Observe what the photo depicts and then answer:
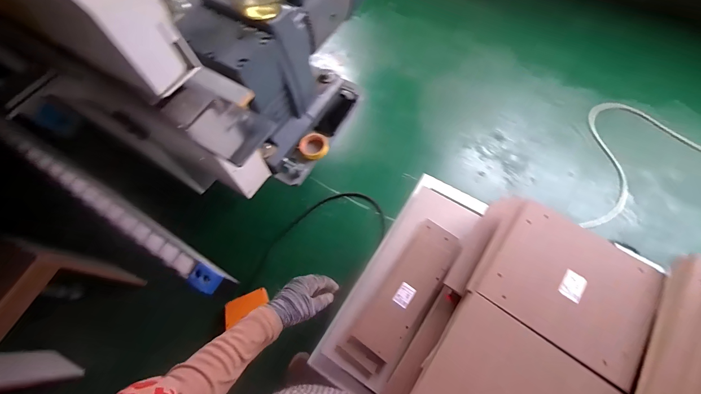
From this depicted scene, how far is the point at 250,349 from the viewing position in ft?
1.64

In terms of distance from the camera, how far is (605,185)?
5.728 ft

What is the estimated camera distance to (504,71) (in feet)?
6.61

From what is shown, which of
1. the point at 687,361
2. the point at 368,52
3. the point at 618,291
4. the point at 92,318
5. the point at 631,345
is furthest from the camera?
the point at 368,52

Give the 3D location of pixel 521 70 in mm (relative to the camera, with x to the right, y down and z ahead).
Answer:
(1073, -796, 1992)

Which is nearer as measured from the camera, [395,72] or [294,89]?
[294,89]

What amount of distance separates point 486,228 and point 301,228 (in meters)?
1.05

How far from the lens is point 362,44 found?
92.15 inches

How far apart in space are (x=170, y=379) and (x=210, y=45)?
77.1cm

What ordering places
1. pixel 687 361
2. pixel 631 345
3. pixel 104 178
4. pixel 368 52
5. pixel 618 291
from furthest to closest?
1. pixel 368 52
2. pixel 104 178
3. pixel 618 291
4. pixel 631 345
5. pixel 687 361

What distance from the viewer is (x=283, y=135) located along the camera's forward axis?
1046 mm

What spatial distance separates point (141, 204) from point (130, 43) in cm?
103.3

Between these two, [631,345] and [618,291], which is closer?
[631,345]

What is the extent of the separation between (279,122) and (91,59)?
590 millimetres

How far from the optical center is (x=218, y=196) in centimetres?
160.1

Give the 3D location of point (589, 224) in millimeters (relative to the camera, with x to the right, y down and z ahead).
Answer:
(1343, 157, 1782)

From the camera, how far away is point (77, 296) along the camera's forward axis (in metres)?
1.47

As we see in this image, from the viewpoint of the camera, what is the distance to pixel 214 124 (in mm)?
850

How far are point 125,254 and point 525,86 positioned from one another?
2439 millimetres

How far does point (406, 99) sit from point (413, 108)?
88 mm

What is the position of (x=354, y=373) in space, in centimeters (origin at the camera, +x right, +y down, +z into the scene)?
(1.1, 47.7, 85.7)

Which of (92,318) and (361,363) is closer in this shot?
(361,363)

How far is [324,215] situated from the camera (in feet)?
5.62
